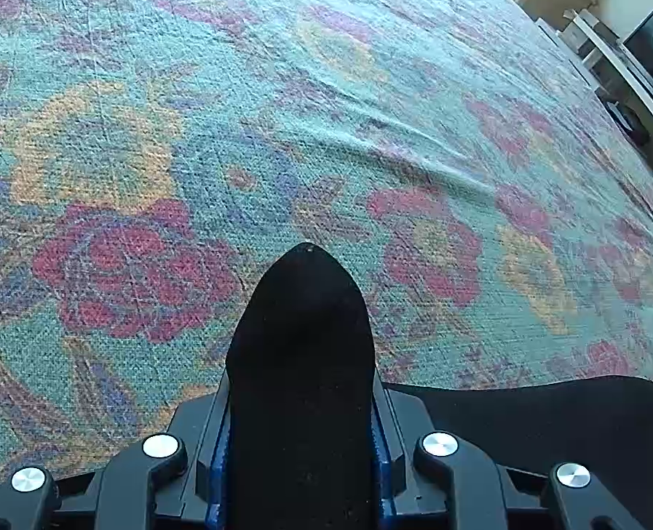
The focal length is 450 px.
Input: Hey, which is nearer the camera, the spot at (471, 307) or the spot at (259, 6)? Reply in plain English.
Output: The spot at (471, 307).
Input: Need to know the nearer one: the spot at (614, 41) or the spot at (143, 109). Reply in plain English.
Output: That would be the spot at (143, 109).
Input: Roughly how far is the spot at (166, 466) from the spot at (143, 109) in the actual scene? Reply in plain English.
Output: roughly 13.6 centimeters
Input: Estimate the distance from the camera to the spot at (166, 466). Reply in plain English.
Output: About 7.0 centimeters from the camera.
